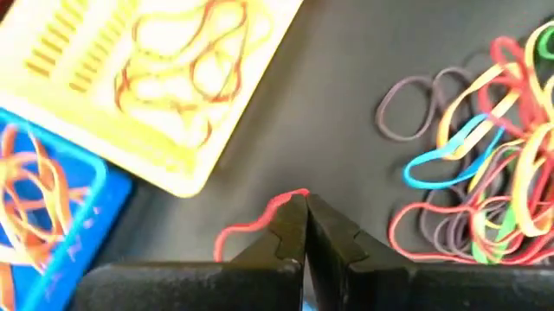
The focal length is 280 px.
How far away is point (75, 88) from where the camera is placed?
0.545 feet

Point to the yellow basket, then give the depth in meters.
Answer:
(104,94), 0.178 meters

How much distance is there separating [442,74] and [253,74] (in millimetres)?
128

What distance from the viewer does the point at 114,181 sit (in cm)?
14.3

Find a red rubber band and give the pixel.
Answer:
(268, 212)

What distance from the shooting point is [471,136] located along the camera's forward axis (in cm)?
18.0

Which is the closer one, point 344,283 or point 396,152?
point 344,283

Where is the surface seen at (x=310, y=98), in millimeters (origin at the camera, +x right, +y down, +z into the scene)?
(20, -40, 187)

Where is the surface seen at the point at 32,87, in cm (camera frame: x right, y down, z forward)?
(-12.6, -3.6, 14.1)

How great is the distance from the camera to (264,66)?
0.596 ft

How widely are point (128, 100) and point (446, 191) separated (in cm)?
21.3

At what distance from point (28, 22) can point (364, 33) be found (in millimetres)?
187

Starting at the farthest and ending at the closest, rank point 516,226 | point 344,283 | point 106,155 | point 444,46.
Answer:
point 444,46 > point 516,226 > point 106,155 > point 344,283

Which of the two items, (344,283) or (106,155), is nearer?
(344,283)

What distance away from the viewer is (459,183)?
0.178 meters

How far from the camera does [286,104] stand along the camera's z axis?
7.32 inches

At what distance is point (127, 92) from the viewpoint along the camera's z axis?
17.9 cm

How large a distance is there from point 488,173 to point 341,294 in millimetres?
165

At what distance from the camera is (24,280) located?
0.170 meters
